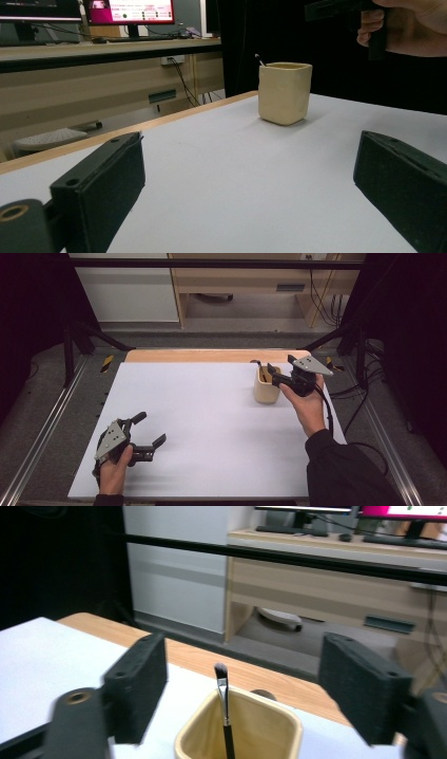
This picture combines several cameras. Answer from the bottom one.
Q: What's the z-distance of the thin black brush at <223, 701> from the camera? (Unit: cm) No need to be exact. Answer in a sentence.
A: The range from the camera to the thin black brush at <223, 701> is 20 centimetres.
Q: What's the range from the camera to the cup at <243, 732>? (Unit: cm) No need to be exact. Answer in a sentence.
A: The z-distance from the camera to the cup at <243, 732> is 22 centimetres.
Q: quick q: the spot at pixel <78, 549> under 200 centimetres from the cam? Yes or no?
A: yes
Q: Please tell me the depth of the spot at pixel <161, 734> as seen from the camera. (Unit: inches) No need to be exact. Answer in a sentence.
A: In camera coordinates, the spot at pixel <161, 734> has a depth of 11 inches.
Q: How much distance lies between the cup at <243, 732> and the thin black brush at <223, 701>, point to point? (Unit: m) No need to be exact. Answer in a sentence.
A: The cup at <243, 732> and the thin black brush at <223, 701> are 0.05 metres apart.
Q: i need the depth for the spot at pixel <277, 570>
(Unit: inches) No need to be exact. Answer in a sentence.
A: The spot at pixel <277, 570> has a depth from the camera of 51 inches.
